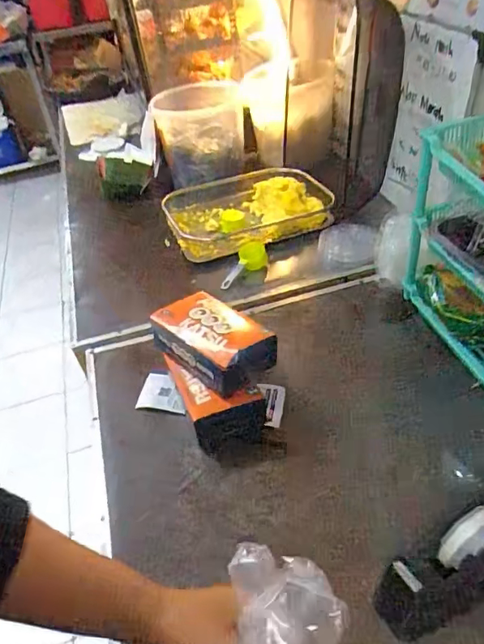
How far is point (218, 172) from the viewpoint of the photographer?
1.349m

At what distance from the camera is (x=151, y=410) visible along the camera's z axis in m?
0.793

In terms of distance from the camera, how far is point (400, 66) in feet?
3.549

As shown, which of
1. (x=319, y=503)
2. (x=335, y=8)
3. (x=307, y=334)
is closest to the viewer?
(x=319, y=503)

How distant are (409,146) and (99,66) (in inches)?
64.83

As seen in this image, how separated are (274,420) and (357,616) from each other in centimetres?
31.2

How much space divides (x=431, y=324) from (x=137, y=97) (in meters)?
1.411

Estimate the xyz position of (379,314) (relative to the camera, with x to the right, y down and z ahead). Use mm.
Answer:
(250, -13, 928)

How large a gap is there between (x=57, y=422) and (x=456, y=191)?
1780mm

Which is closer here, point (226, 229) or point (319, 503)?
point (319, 503)

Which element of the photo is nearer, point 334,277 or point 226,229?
point 334,277

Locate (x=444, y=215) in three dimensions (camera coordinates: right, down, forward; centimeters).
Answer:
(32.3, -17.1, 81.2)

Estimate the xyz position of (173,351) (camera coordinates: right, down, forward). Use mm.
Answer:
(-103, 44, 765)

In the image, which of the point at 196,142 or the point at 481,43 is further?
the point at 196,142

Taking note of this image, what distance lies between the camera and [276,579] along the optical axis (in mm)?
436

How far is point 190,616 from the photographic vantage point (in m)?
0.430

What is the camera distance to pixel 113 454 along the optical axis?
753 mm

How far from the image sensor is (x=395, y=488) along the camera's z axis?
0.699 meters

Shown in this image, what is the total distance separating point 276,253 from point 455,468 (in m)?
0.586

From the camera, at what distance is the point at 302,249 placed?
1.097m

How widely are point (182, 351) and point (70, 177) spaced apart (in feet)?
3.459

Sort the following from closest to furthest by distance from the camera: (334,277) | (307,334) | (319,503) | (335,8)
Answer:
(319,503)
(307,334)
(334,277)
(335,8)

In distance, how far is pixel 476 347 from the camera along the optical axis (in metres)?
0.811
